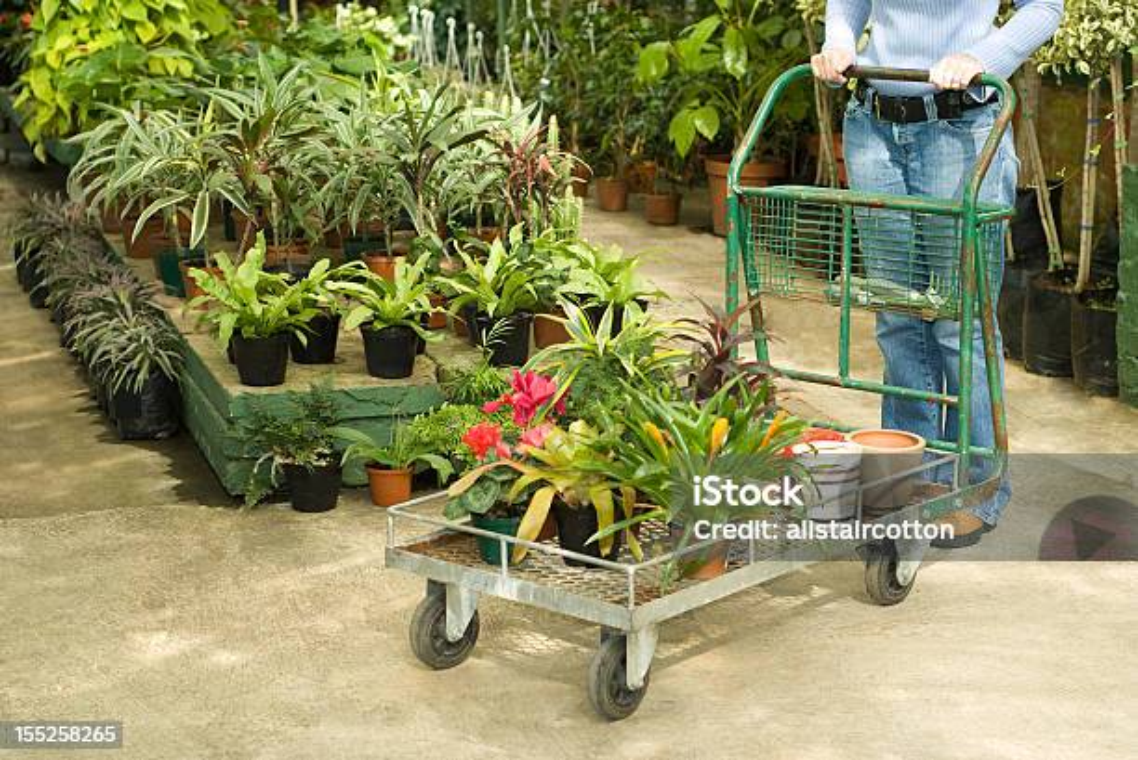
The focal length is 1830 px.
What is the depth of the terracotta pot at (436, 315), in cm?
541.8
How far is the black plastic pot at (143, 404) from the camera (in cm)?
548.8
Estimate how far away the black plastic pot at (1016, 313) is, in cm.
605.1
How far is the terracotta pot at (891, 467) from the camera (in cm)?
386.1
